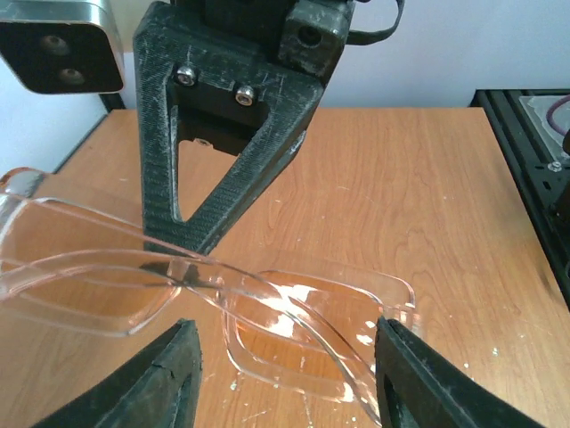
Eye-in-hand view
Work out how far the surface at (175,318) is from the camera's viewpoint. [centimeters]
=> Around 38 cm
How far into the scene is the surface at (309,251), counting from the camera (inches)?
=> Around 17 in
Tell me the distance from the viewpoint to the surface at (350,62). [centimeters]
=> Around 62 cm
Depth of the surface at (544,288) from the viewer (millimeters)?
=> Around 359 mm
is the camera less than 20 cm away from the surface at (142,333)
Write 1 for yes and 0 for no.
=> 0
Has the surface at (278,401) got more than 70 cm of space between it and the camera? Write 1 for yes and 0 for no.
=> 0
